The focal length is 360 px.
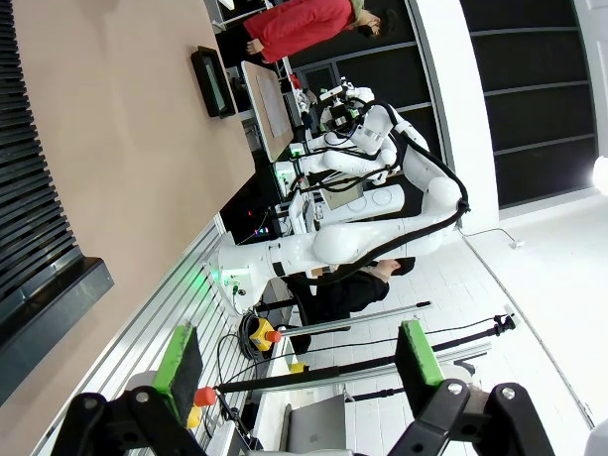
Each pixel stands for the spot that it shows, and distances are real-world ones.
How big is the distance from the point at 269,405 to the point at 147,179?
0.852m

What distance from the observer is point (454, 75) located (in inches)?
161.09

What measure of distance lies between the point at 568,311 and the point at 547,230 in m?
1.710

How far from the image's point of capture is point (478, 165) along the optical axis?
14.895 feet

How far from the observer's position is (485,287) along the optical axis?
3.760 meters

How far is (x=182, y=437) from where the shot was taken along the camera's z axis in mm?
82

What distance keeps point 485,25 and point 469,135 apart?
1608 millimetres

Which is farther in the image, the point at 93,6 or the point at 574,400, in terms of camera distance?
the point at 574,400

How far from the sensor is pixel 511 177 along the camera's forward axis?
472.9 centimetres

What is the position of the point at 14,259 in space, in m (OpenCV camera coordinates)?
(-0.227, 0.024, 0.216)

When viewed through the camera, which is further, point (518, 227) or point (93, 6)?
point (518, 227)

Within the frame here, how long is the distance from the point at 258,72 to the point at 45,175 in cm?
202.8

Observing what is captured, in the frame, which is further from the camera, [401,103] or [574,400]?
[401,103]

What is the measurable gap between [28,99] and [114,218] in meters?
0.186

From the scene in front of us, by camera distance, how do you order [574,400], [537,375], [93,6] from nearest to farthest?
1. [93,6]
2. [574,400]
3. [537,375]

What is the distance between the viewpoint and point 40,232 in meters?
0.251

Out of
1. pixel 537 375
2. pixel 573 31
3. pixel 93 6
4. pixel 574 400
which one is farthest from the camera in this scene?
pixel 573 31

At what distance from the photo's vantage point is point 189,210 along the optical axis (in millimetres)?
610

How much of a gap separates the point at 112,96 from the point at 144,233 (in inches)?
7.90

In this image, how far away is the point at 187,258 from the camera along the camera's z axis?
84.7 cm

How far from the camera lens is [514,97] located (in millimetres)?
4266

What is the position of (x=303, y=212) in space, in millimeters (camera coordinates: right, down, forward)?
(-7, -105, 2441)

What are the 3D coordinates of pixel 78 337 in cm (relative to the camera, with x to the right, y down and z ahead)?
(-22.2, 10.8, 29.5)
